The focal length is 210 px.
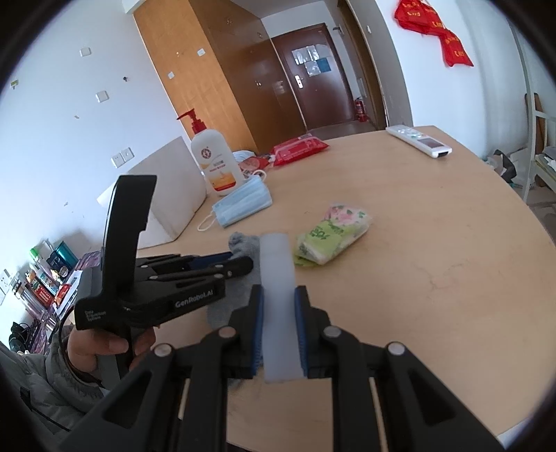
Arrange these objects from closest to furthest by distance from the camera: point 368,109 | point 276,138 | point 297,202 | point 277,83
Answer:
point 297,202 → point 276,138 → point 277,83 → point 368,109

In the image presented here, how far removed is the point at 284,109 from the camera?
261.6 cm

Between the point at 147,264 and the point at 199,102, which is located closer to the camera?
the point at 147,264

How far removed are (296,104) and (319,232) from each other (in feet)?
13.031

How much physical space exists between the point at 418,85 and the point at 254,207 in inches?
60.43

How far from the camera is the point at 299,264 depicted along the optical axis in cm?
21.3

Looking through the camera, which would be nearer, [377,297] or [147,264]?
[377,297]

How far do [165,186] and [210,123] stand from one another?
1.580 m

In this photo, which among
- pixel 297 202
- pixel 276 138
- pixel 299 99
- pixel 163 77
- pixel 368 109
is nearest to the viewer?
pixel 297 202

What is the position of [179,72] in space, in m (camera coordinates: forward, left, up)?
(1.272, 0.853, 1.418)

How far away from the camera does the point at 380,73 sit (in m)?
1.406

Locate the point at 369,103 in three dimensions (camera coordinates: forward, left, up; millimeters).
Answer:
(2473, -1338, 1967)

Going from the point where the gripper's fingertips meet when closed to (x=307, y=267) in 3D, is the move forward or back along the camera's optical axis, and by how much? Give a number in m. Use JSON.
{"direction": "forward", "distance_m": 0.080}

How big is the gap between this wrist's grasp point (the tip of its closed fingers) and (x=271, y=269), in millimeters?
18

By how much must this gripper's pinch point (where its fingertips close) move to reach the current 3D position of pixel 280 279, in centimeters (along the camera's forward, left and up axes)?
(-0.1, 0.0, 1.1)

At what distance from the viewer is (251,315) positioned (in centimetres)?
9.0

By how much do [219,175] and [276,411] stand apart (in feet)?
1.329

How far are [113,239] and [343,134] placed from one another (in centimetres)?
340.3

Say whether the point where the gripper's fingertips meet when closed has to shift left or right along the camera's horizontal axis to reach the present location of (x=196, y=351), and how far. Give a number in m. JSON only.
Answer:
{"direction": "left", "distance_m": 0.031}

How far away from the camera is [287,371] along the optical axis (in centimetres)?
9.6

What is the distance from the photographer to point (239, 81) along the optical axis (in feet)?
4.959

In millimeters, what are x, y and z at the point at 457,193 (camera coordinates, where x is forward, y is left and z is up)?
(198, -231, 56)

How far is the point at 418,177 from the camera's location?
25.1cm

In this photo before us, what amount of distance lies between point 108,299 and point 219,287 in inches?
3.47

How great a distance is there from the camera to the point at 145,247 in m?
0.407

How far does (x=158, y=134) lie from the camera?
54.46 inches
